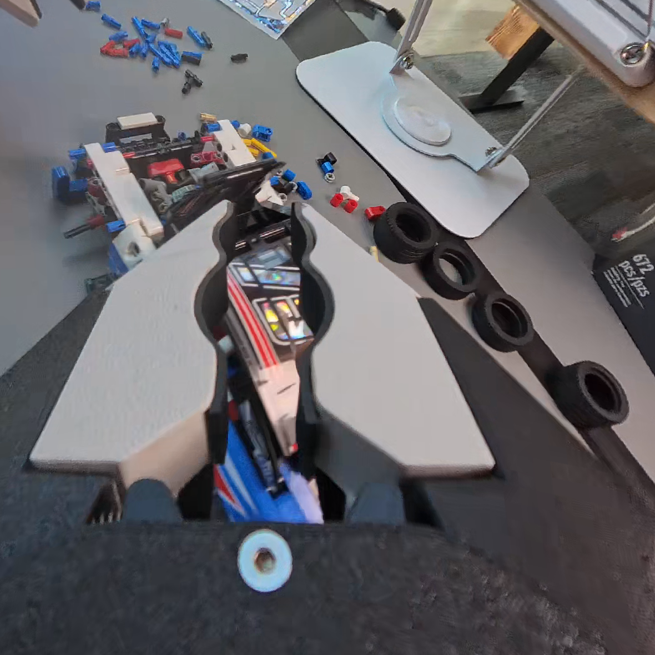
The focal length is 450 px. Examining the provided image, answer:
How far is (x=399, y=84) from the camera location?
1.418 ft

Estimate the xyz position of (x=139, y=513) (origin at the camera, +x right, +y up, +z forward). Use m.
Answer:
(-0.024, -0.023, 0.059)

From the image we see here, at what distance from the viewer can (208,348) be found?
0.266 feet

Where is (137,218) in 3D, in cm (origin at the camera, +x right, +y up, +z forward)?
(-9.4, 5.4, 20.4)

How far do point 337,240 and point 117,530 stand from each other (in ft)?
0.26

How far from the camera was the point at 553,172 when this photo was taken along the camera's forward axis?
78.03 inches

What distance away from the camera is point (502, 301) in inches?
13.93

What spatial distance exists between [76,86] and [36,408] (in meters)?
0.30

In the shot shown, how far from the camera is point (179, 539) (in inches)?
2.15

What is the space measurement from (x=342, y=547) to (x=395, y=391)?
1.11 inches

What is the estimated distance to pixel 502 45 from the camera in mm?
2224

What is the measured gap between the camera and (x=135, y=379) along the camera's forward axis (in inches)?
2.93

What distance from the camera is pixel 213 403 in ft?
0.24

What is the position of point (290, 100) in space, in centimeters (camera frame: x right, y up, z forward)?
(-3.2, 20.0, 36.2)

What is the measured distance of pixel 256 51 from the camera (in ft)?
1.22
